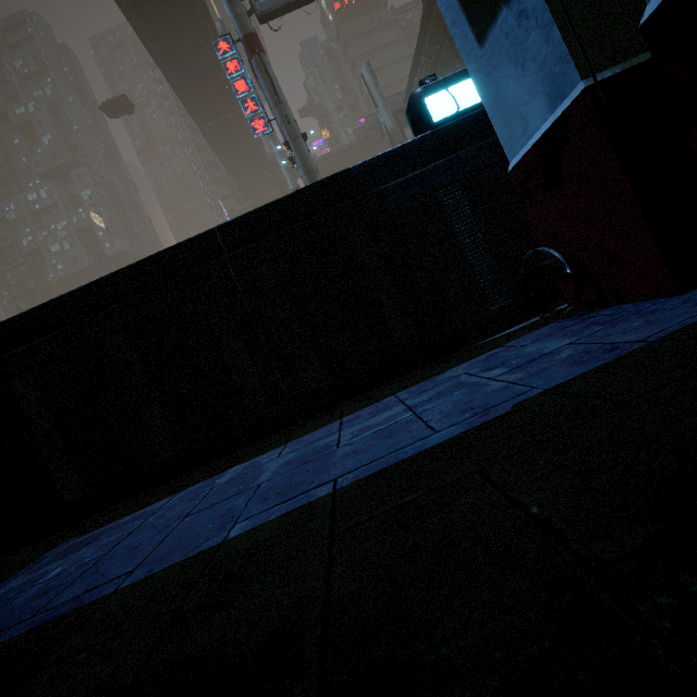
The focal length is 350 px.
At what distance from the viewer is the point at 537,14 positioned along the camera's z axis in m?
1.80

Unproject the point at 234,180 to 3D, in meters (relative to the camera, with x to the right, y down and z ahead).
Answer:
(-16.45, -24.32, 50.38)

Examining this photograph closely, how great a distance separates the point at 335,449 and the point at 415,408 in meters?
0.46

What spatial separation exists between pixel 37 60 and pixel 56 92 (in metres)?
5.69

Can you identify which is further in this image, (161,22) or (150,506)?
(161,22)

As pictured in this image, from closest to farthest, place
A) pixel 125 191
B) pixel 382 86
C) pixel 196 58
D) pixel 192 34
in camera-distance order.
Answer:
pixel 192 34, pixel 196 58, pixel 382 86, pixel 125 191

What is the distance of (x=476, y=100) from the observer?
3.26m

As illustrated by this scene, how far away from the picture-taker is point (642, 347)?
1.24 meters

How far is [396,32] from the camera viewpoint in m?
54.9

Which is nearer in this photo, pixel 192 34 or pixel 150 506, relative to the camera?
pixel 150 506

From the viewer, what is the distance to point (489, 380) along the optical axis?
1.72 metres

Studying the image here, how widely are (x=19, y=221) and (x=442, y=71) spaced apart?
67019mm

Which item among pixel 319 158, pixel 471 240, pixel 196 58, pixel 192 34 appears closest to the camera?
pixel 471 240

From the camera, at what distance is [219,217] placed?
207 feet

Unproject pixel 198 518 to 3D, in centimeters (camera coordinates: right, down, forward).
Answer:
(-69, 78, 159)

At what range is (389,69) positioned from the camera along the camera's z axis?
55.2 meters

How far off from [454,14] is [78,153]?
7945 centimetres

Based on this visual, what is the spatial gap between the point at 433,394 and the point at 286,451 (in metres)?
0.99

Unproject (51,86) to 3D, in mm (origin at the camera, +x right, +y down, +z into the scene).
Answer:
(-50322, -44413, 59094)

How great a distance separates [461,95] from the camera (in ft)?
10.7

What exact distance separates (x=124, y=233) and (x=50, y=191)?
12223 millimetres

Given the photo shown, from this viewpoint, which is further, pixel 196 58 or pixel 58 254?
pixel 58 254

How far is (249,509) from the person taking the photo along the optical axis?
1408mm
